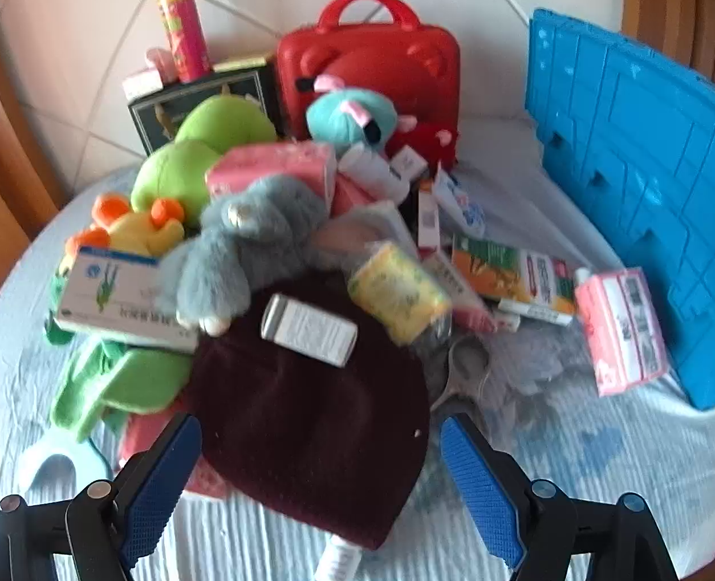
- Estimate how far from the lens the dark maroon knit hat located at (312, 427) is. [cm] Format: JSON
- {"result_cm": 23.2}
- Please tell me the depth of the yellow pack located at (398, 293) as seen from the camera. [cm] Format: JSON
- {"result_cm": 27.8}
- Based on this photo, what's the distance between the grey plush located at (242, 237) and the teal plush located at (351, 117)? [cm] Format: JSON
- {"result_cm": 20.8}
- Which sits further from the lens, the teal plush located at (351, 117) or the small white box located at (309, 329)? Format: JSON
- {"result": "teal plush"}
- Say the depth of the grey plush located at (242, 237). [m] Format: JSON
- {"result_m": 0.232}
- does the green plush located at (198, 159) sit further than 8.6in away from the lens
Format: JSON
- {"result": true}
